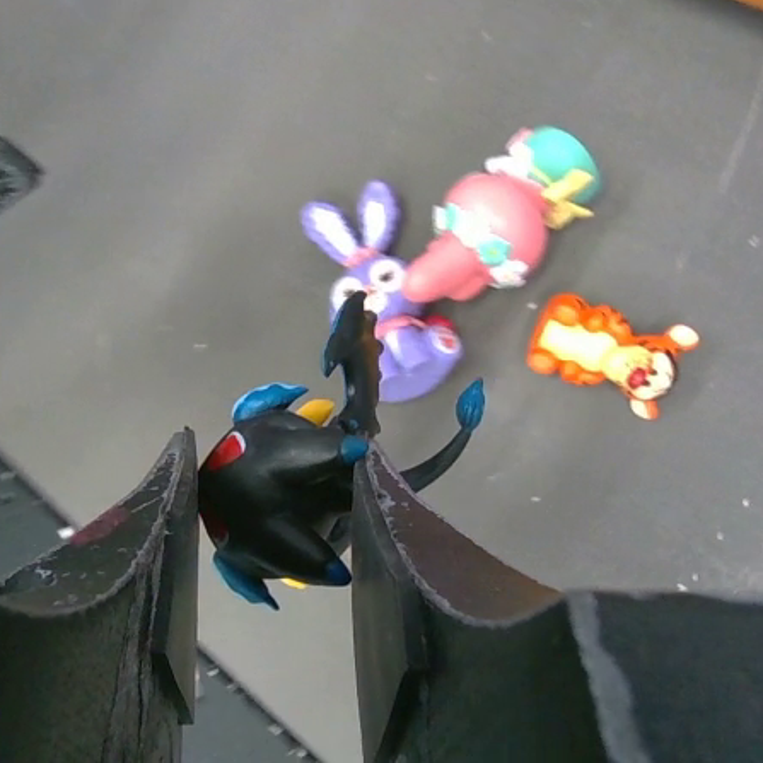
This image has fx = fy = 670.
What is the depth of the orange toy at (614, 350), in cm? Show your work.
True span ≈ 4.8 cm
Opposite edges: (537, 316), (675, 377)
Span in the image = √((675 − 537)² + (377 − 316)²) = 151 px
Depth = focal length × true span / span in the image = 670 × 4.8 / 151 = 21.3 cm
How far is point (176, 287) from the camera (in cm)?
31.0
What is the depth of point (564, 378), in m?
0.235
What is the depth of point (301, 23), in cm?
30.9
